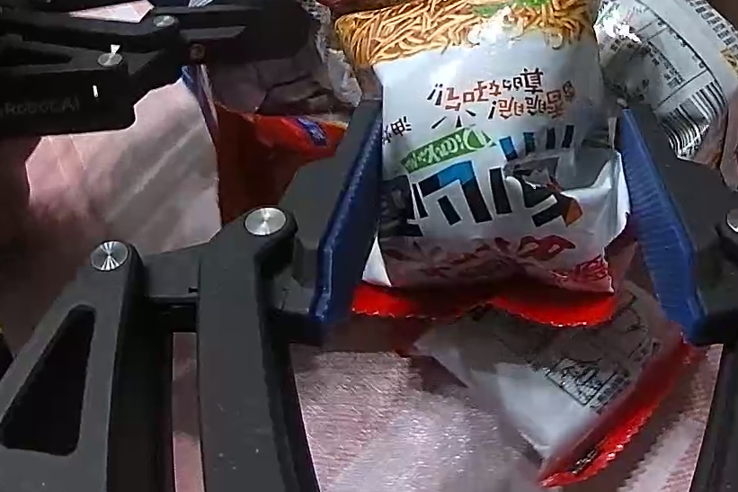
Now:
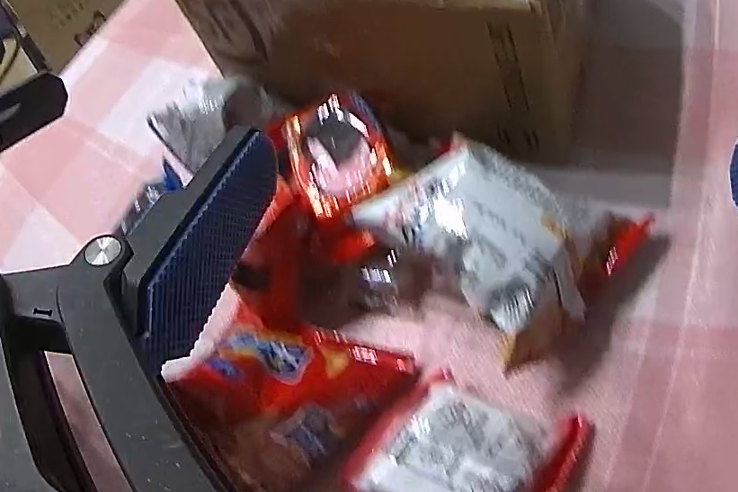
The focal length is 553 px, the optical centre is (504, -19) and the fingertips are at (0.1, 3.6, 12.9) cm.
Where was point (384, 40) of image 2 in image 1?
out of view
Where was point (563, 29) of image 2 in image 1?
out of view
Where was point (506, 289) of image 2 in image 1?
[674, 116]
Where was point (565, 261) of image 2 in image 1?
out of view
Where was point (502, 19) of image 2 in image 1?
out of view
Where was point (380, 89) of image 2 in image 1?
out of view
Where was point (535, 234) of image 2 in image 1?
[715, 63]
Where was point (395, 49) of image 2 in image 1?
out of view
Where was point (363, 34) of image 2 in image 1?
out of view
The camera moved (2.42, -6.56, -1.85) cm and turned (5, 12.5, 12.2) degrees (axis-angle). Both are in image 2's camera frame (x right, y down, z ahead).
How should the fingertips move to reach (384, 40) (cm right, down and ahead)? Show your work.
Match in image 1: out of view, so can't triangulate
Depth by eye ≈ 24.6 cm
Right of the camera = (x − centre x) × depth / focal length = (384 − 504) × 24.6 / 553 = -5.3 cm
Down from the camera = (y − centre y) × depth / focal length = (40 − (-19)) × 24.6 / 553 = 2.6 cm
From the fingertips = (right, down, depth) − fingertips = (-5.3, 2.6, 24.6) − (0.1, 3.6, 12.9) = (-5.4, -1.0, 11.7) cm
Between the fingers? no
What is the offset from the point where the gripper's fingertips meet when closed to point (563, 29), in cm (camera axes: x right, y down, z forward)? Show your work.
Match in image 1: out of view, so can't triangulate
Depth by eye ≈ 25.3 cm
Right of the camera = (x − centre x) × depth / focal length = (563 − 504) × 25.3 / 553 = 2.7 cm
Down from the camera = (y − centre y) × depth / focal length = (29 − (-19)) × 25.3 / 553 = 2.2 cm
From the fingertips = (right, down, depth) − fingertips = (2.7, 2.2, 25.3) − (0.1, 3.6, 12.9) = (2.6, -1.4, 12.4) cm
Between the fingers? no
